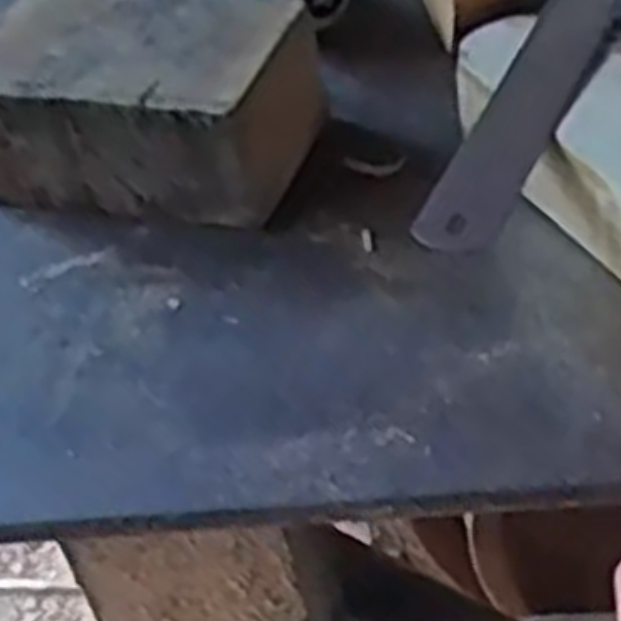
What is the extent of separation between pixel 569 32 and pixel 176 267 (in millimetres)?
127

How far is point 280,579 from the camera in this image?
57.2 centimetres

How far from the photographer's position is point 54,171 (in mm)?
377

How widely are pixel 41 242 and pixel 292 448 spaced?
121mm

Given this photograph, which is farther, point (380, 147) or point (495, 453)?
point (380, 147)

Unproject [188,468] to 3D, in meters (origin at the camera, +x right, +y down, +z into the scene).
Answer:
(-0.029, 0.038, 0.305)

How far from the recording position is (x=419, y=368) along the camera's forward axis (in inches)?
12.36

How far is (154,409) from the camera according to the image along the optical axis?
0.320m

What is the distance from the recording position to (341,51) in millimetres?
426

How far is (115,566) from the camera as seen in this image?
1.883 ft

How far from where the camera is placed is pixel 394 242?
35.6 cm

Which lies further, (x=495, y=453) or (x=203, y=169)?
(x=203, y=169)

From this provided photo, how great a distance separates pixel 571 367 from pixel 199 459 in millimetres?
93

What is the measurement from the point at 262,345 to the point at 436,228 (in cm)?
5.8

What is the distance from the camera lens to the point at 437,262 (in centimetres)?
34.4

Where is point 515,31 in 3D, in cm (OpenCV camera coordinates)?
(5.9, -8.0, 37.0)

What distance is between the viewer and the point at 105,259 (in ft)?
1.211

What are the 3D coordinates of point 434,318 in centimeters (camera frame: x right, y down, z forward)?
(3.2, 0.2, 32.6)

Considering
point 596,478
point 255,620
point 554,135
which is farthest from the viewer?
point 255,620

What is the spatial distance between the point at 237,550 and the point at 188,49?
26.3 centimetres

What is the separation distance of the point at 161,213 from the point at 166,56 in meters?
0.043

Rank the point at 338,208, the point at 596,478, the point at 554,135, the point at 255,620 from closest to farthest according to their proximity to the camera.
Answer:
the point at 596,478, the point at 554,135, the point at 338,208, the point at 255,620

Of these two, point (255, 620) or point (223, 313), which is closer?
point (223, 313)
